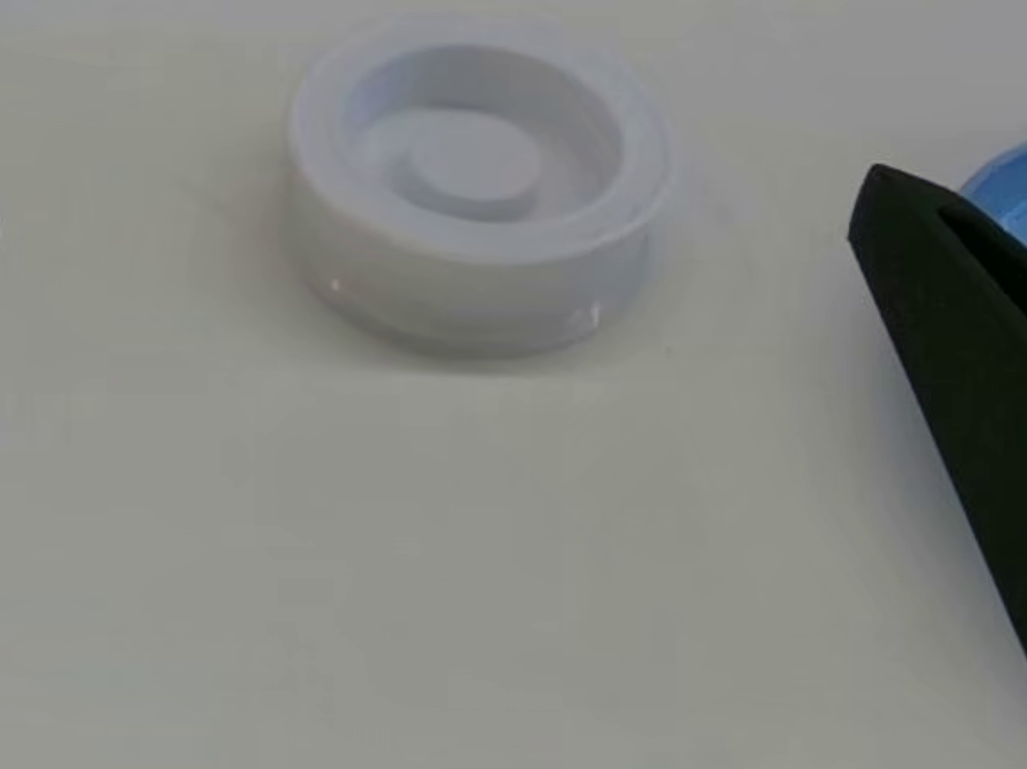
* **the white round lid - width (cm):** 10
